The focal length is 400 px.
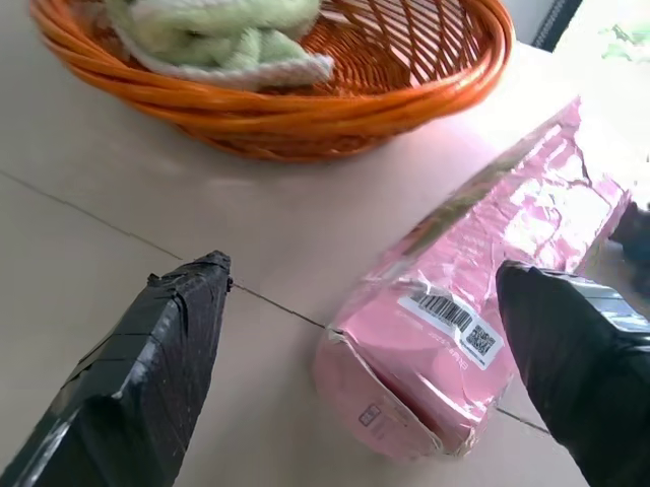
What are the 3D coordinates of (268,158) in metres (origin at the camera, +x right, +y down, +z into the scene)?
(-0.028, -0.046, 0.220)

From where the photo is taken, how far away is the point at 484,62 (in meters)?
0.19

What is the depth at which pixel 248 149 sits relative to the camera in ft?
0.70

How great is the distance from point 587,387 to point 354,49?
29.4cm

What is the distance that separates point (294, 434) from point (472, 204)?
109mm

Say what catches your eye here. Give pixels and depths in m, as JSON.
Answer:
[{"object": "long pink wrapped box", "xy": [486, 293], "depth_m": 0.123}]

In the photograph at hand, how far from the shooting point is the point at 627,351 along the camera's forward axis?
6.0 cm

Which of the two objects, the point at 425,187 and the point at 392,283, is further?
the point at 425,187

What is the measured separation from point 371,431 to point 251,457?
0.148 ft

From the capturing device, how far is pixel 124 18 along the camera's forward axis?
0.624 ft

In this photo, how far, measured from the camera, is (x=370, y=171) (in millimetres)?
241

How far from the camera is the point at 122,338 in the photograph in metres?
0.06

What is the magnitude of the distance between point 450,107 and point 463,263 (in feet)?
0.25

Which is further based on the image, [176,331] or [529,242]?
[529,242]

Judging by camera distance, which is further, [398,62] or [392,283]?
[398,62]

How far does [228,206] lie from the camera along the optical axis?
0.683 ft

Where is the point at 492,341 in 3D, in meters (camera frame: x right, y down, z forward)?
(0.049, 0.028, 0.113)

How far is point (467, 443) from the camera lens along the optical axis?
102 millimetres
